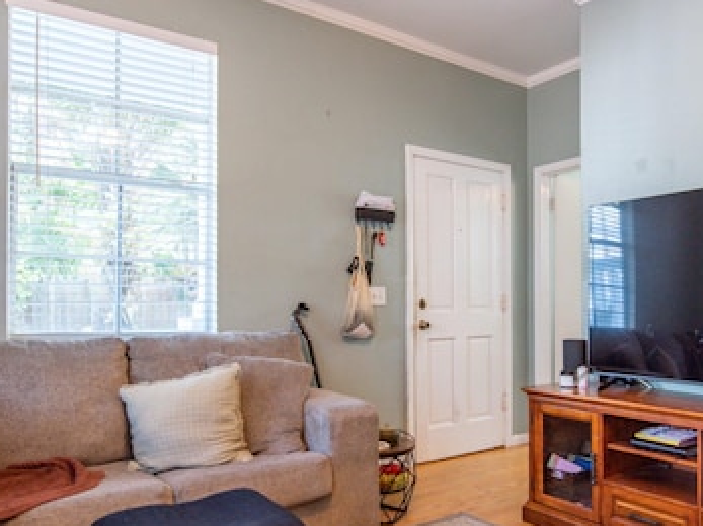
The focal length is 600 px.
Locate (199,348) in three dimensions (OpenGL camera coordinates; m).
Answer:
(-0.70, -0.41, -2.98)

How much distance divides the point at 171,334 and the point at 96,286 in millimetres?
431

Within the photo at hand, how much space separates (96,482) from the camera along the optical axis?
89.8 inches

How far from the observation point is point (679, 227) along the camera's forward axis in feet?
8.37

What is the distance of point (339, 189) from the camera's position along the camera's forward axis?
3811mm

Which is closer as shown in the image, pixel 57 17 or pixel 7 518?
pixel 7 518

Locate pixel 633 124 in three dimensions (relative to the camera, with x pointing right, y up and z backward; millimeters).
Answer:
(1495, 734, -3034)

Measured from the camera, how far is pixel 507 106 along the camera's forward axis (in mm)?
4607

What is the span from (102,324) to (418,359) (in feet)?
6.36

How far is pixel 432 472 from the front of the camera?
12.7 ft

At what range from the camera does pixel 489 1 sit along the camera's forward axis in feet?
11.5

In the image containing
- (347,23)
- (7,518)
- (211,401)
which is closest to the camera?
(7,518)

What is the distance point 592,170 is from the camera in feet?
10.7

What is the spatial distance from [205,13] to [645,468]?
10.7 feet

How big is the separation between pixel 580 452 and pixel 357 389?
1.47m

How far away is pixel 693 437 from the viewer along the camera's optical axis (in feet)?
7.66

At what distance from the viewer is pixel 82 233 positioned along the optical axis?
3.10 meters

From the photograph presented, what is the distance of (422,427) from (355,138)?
198 centimetres

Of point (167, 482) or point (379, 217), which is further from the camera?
point (379, 217)

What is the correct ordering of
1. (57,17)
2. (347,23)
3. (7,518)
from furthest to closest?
(347,23) → (57,17) → (7,518)

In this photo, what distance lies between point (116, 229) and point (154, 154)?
0.44 m

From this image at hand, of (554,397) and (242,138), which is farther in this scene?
(242,138)

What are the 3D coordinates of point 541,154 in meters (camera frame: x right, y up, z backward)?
(1.50, 0.84, -4.56)
